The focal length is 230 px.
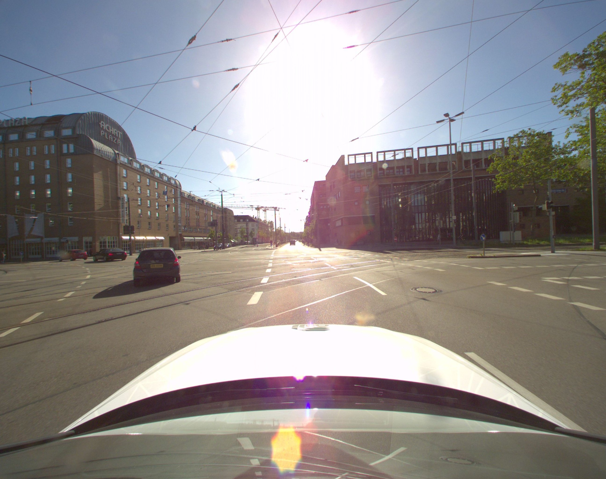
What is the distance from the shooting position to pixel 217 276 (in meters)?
11.1

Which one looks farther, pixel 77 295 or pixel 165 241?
pixel 165 241

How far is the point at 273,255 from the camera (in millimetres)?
24841

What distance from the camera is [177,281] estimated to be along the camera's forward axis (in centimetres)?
929

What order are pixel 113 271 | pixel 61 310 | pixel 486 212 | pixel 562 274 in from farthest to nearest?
pixel 486 212 → pixel 113 271 → pixel 562 274 → pixel 61 310

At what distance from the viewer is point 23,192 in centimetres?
4416

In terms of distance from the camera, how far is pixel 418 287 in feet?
21.4

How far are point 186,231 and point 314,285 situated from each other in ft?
265

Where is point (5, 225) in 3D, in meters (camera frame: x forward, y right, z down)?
(44.59, -59.44, -2.55)

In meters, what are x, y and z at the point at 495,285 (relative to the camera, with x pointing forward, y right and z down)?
(6.55, 5.45, 1.35)

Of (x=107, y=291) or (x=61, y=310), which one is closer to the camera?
(x=61, y=310)

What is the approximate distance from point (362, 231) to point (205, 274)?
42139mm

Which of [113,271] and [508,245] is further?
[508,245]

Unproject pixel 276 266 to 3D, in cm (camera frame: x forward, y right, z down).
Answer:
(1429, -194, 177)

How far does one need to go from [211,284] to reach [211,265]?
8.47 meters

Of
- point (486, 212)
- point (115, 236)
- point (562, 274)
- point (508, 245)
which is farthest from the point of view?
point (115, 236)

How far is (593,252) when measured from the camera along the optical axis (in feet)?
44.4

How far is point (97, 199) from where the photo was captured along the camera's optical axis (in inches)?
1719

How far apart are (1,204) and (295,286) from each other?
70.9 m

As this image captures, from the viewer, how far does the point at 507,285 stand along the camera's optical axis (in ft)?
21.7

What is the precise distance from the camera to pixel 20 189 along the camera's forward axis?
4420cm

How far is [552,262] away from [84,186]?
63549 millimetres

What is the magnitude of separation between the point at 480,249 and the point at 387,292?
63.0ft
